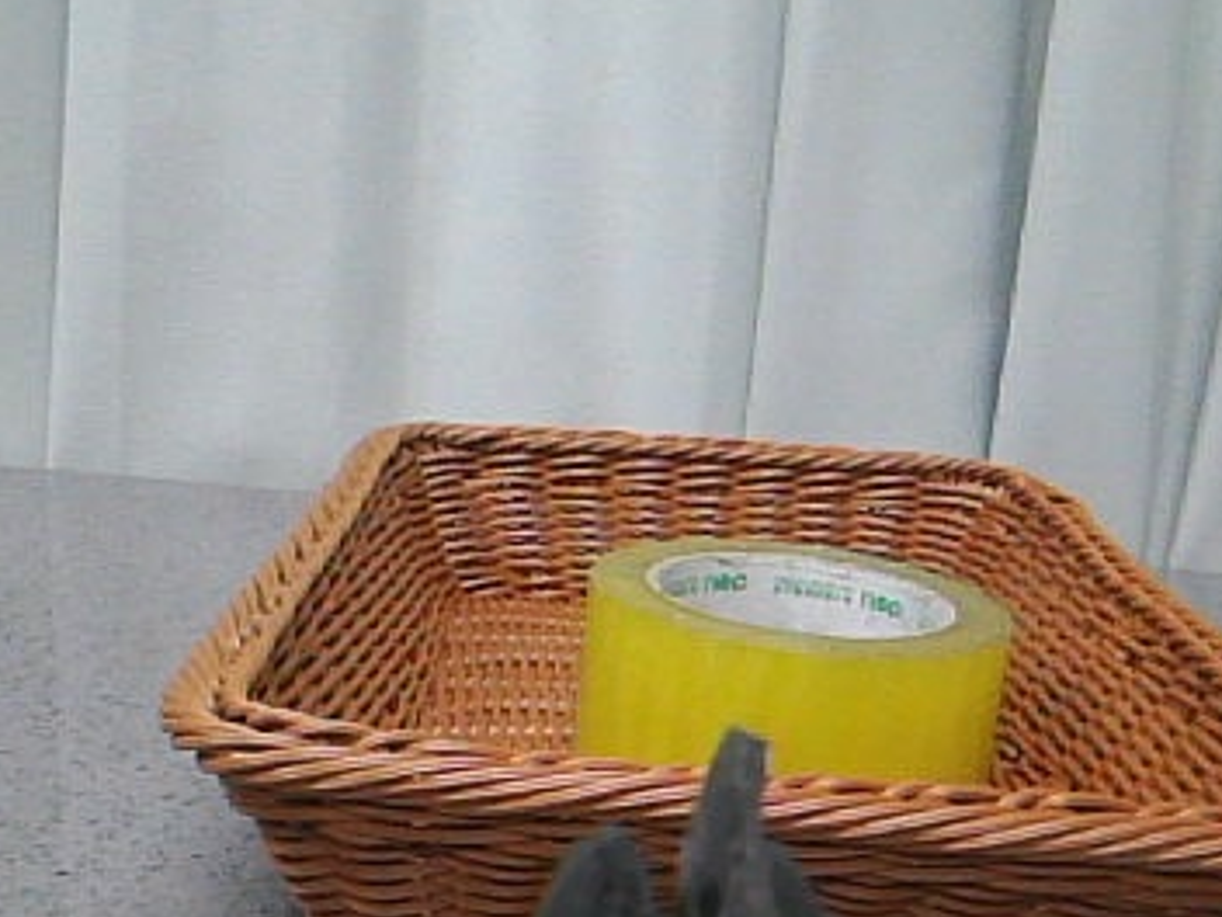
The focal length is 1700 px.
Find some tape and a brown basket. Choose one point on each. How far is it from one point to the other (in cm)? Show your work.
Tape: at (866, 661), depth ≈ 39.3 cm
Brown basket: at (1143, 897), depth ≈ 31.6 cm
Difference across the image ≈ 5.9 cm
Depth difference = 39.3 - 31.6 = 7.7 cm
Total distance = √(difference across the image² + depth difference²) = √(5.9² + 7.7²) = 9.7 cm
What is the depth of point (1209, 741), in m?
0.405
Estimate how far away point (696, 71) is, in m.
0.746
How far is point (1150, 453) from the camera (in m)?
0.803
